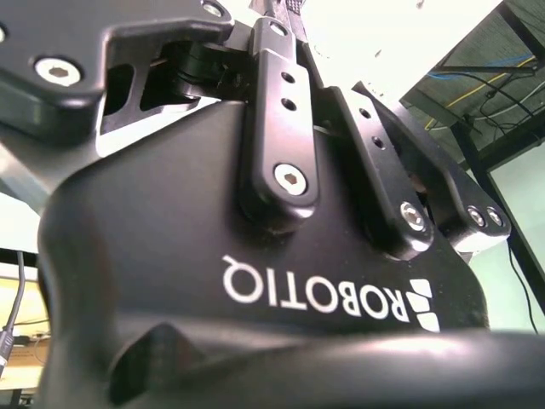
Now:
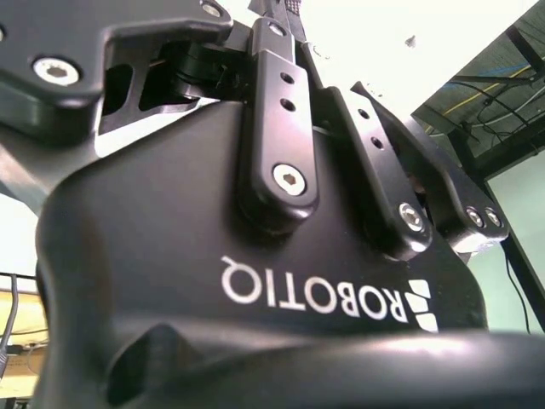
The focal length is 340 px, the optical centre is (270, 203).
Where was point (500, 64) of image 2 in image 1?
[503, 55]
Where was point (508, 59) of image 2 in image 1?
[511, 50]
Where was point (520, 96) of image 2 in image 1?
[523, 89]
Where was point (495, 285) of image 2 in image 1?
[498, 276]
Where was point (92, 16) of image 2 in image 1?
moved
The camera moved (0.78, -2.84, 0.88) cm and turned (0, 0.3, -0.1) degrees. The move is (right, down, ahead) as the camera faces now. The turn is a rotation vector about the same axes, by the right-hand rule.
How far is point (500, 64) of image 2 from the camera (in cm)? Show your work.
Match in image 1: (503, 55)
Lens distortion: small
Corrected for the turn = (503, 55) rotated by (0, -0.3, 0.1) degrees = (501, 56)
Parallax in y = 56 - 64 = -8 px, too small to triangulate
Estimated depth: about 101.4 cm
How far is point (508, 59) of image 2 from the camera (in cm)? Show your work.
Match in image 1: (511, 50)
Lens distortion: small
Corrected for the turn = (511, 50) rotated by (0, -0.3, 0.1) degrees = (509, 51)
Parallax in y = 51 - 59 = -8 px, too small to triangulate
Estimated depth: about 100.4 cm
